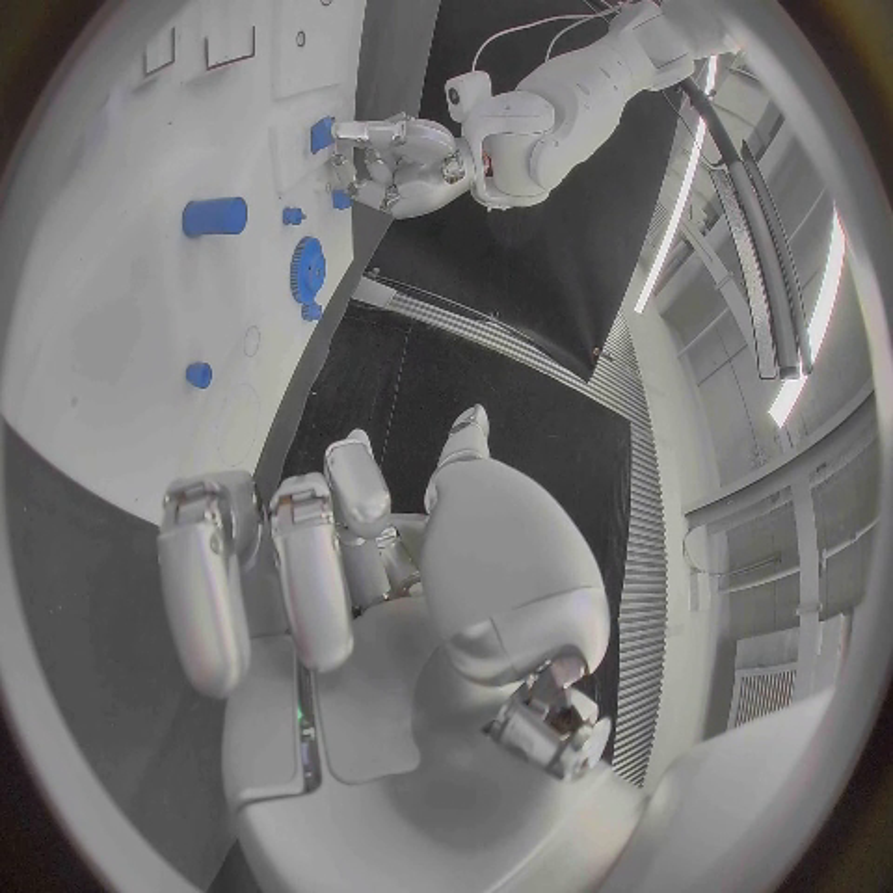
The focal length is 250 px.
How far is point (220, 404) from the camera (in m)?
0.161
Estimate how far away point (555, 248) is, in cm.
87.0
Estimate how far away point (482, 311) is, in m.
1.042
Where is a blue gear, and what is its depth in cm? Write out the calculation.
Pixel: (307, 261)
Edge pixels: (307, 237), (307, 319)
Span in the image = 319 - 237 = 82 px
Actual span ≈ 7.8 cm
Distance from the camera = focal length × actual span / span in the image = 250 × 7.8 / 82 = 23.8 cm
